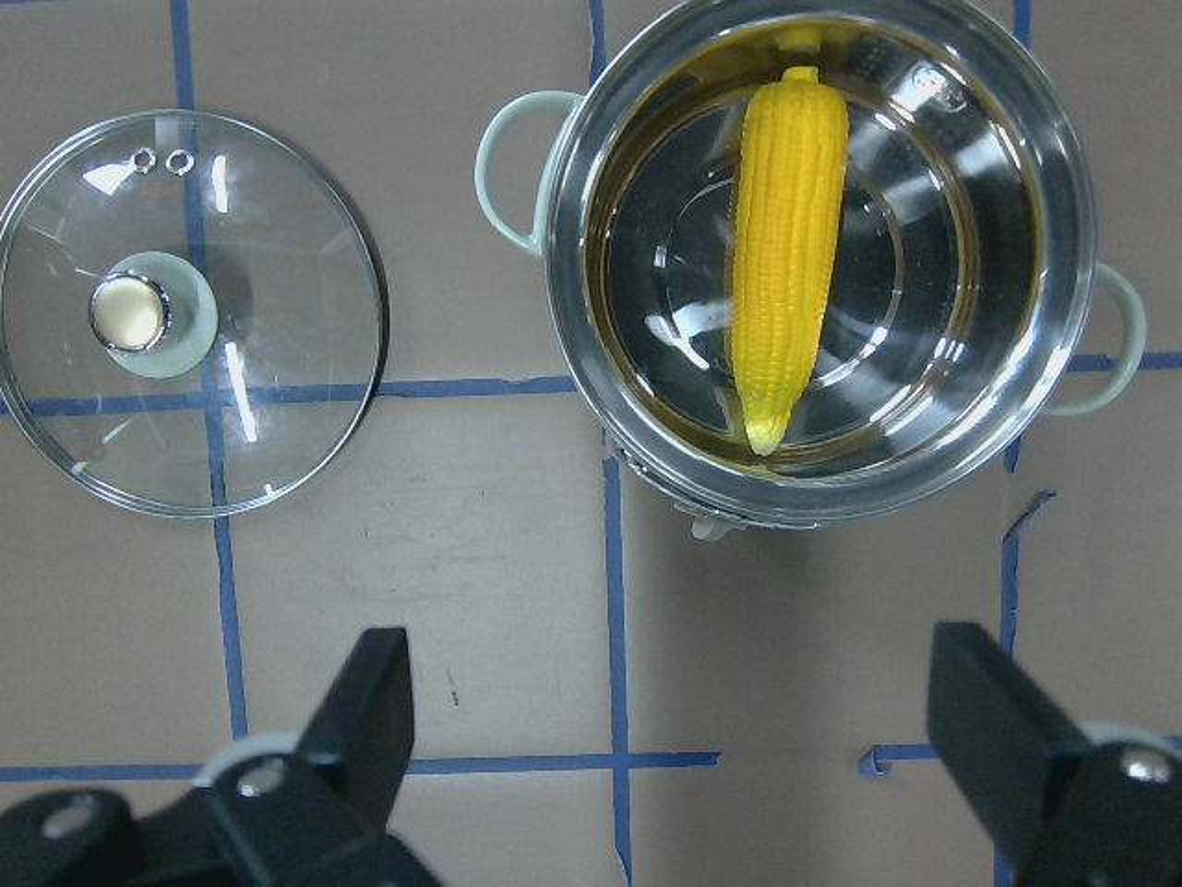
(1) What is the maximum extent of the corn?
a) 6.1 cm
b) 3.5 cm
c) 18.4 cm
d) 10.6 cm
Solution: c
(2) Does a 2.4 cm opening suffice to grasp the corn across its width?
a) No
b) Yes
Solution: a
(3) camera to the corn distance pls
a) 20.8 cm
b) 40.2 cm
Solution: b
